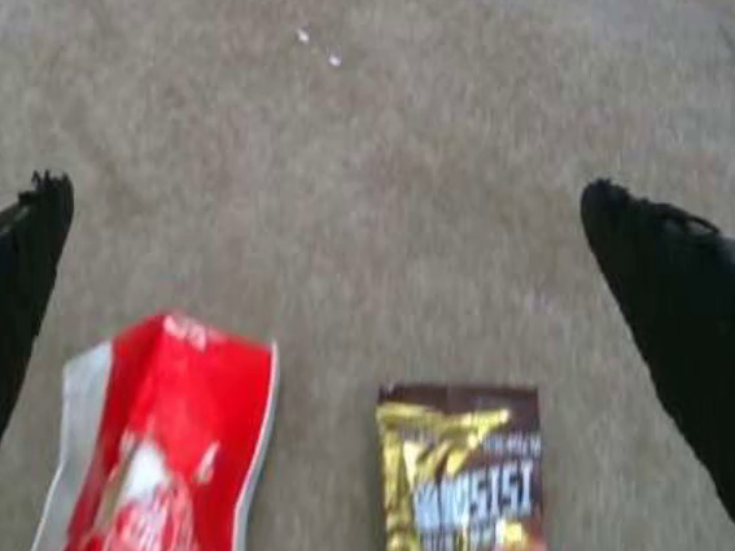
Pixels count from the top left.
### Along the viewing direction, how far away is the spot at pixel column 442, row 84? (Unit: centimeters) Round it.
Maybe 43 cm.

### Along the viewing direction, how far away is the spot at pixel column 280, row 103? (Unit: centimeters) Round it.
Maybe 41 cm.

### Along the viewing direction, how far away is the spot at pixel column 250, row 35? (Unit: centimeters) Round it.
Maybe 43 cm.

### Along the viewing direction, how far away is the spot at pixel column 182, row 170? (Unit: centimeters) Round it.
Maybe 37 cm.

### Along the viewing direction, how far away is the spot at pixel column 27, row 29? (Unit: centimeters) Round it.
Maybe 41 cm.

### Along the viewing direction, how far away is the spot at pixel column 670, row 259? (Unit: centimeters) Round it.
Maybe 11 cm.

